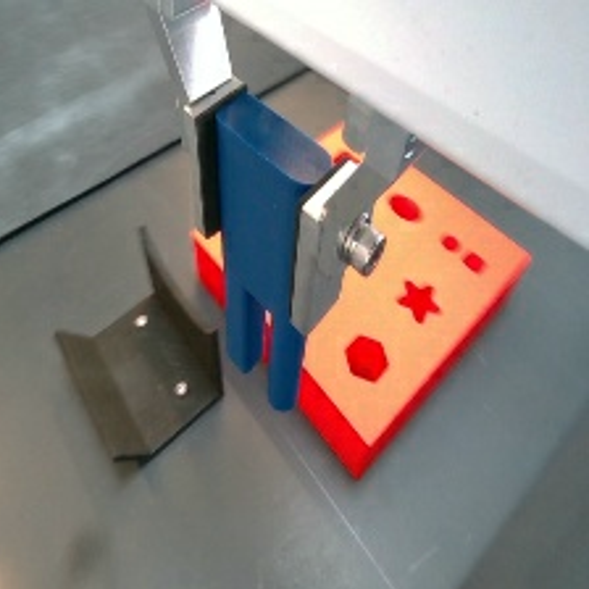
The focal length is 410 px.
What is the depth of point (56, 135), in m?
0.500
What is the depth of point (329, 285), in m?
0.127
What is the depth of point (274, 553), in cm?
31.5
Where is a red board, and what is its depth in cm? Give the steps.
Location: (390, 335)
Opposite edges: (311, 419), (472, 211)
Apparent span = √((472 - 311)² + (419 - 211)²) = 263 px
Real span ≈ 23.2 cm
Distance = focal length · real span / apparent span = 410 · 23.2 / 263 = 36.2 cm
